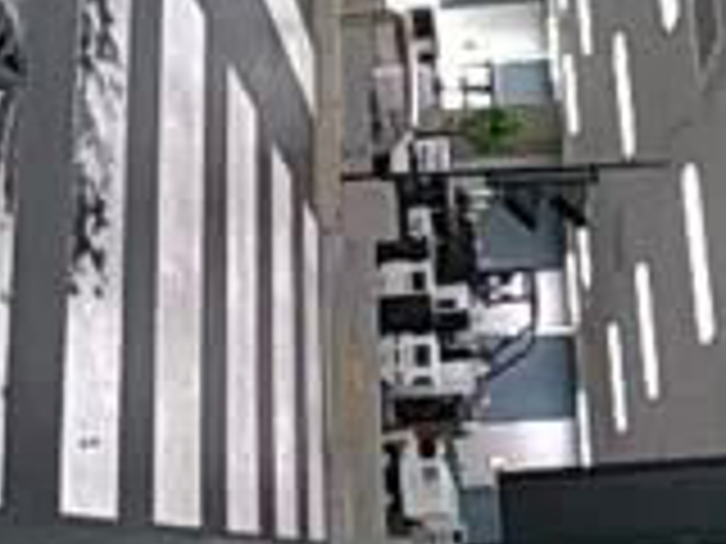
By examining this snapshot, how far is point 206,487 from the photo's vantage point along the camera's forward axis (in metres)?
3.97

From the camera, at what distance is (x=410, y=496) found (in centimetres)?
960.6

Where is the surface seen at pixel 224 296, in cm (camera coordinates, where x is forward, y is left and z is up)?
(451.9, 62.8, -12.2)

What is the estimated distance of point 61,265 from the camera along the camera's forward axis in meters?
2.79

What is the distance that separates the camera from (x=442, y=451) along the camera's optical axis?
401.77 inches

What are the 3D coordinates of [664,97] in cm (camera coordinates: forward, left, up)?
(779.0, -237.2, 135.9)

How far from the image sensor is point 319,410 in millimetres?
6851

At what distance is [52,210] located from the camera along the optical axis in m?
2.75

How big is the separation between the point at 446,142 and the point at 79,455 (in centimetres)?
780.2

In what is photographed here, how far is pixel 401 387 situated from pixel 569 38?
383.2 centimetres

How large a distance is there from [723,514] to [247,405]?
3372 millimetres

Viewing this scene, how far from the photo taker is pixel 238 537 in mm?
4389

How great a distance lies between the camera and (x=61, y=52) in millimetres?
2916

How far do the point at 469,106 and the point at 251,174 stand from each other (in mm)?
5507

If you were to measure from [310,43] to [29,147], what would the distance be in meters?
5.05

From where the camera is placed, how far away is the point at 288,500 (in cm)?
556.7

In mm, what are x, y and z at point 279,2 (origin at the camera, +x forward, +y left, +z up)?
(6341, 523, 1689)

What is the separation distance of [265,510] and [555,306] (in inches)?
283.36
